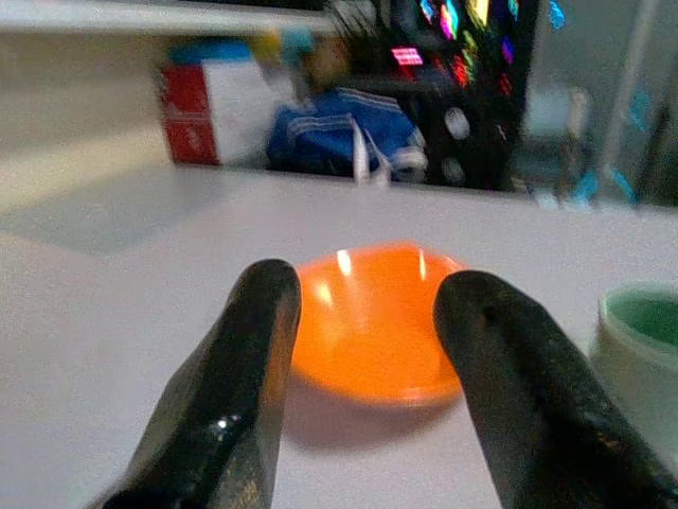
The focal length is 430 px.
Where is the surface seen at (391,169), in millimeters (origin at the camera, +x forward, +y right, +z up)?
(826, 101, 155)

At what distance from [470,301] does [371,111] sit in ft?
2.67

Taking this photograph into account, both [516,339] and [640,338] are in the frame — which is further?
[640,338]

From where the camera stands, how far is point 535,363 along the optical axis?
0.06 meters

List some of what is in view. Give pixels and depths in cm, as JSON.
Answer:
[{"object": "orange bowl", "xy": [371, 319], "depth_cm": 37.0}]

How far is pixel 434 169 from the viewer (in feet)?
3.25

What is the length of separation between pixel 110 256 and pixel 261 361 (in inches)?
21.94

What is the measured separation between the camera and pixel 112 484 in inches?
10.03

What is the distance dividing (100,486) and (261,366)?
0.861 ft

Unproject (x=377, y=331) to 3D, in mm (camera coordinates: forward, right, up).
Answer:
(361, 32, -69)

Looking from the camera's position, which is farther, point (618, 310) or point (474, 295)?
point (618, 310)

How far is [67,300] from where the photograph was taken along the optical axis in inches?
17.88

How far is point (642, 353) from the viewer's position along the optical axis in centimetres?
23.7

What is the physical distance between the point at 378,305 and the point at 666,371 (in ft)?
0.67

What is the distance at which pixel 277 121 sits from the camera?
912mm

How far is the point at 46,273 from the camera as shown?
0.52 meters

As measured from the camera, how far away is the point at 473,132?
0.96 meters

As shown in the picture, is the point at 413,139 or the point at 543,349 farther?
the point at 413,139
